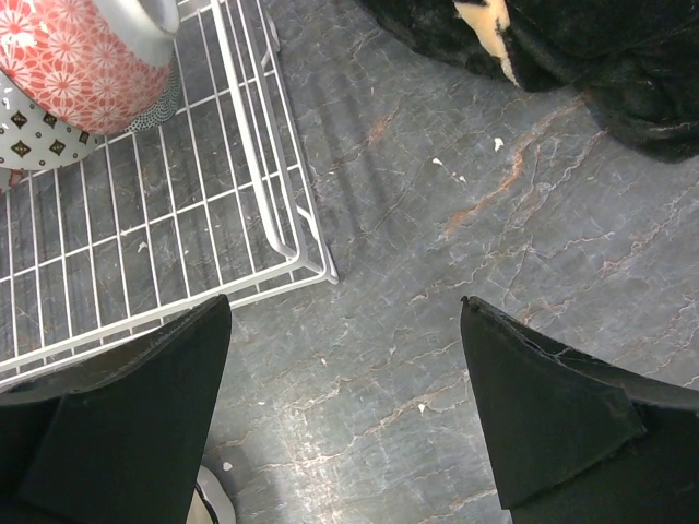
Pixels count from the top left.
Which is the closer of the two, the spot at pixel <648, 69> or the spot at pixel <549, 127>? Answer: the spot at pixel <648, 69>
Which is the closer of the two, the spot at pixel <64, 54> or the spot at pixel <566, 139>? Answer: the spot at pixel <64, 54>
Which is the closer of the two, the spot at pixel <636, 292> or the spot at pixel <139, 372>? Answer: the spot at pixel <139, 372>
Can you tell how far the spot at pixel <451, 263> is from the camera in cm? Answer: 31.8cm
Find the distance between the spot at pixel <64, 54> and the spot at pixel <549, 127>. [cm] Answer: 30.8cm
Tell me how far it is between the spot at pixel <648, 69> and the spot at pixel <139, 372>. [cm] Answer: 31.5cm
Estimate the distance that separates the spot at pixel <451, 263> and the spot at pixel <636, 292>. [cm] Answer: 12.4cm
